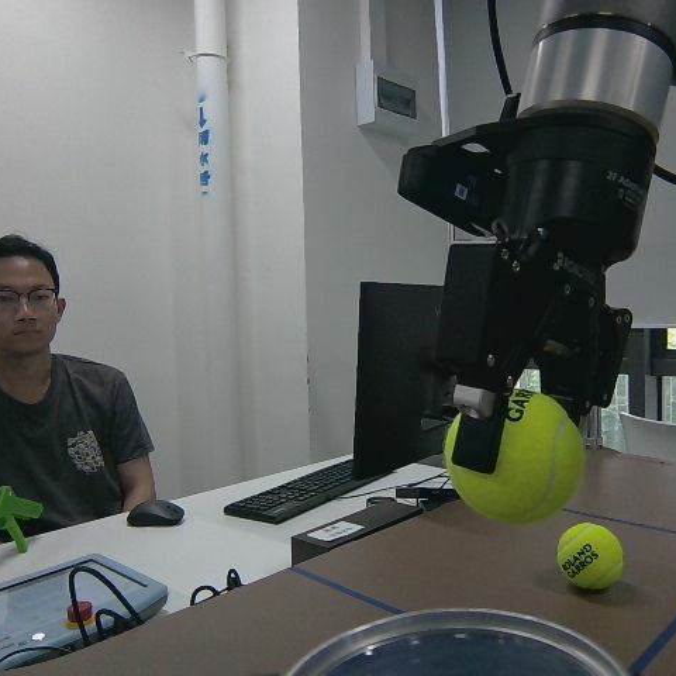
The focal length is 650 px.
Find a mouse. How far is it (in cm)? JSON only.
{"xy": [154, 513], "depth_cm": 123.8}
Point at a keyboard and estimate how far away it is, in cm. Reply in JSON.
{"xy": [307, 492], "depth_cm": 138.8}
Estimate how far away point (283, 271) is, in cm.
244.5
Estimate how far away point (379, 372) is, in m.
1.045
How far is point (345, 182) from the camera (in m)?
2.547
